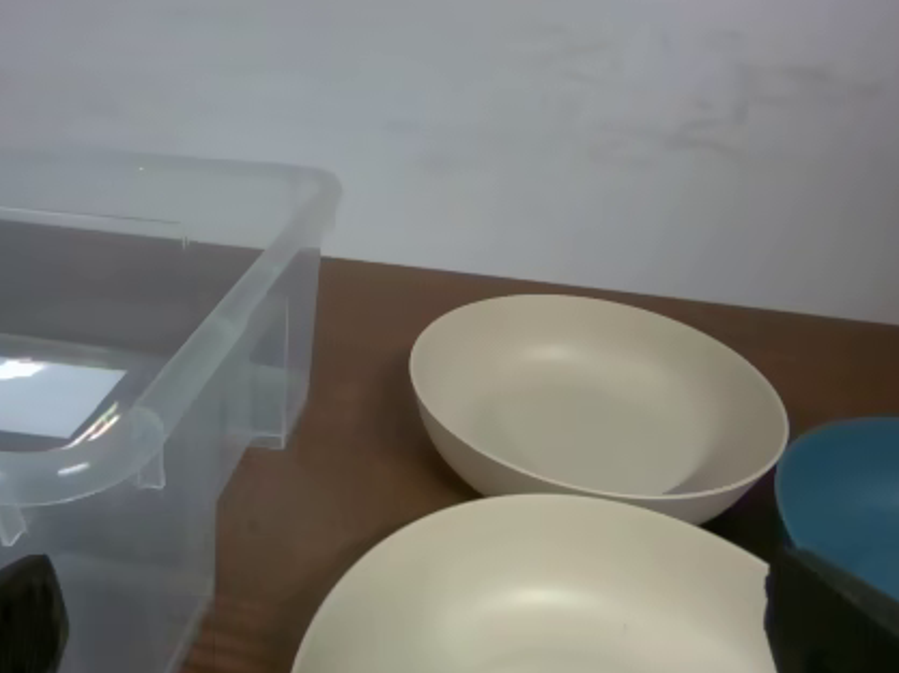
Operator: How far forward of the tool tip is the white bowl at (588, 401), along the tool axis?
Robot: Close to 32.0 centimeters.
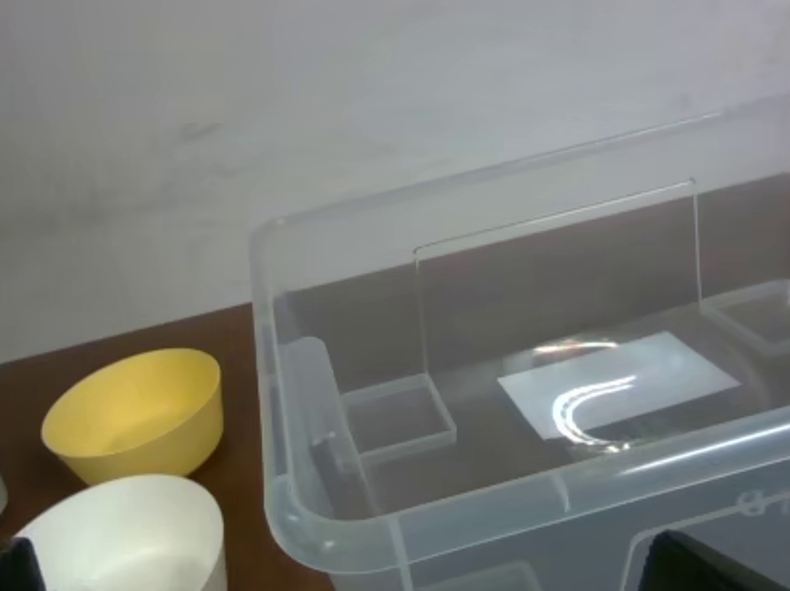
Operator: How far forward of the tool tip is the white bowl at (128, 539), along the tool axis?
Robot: Close to 18.7 centimeters.
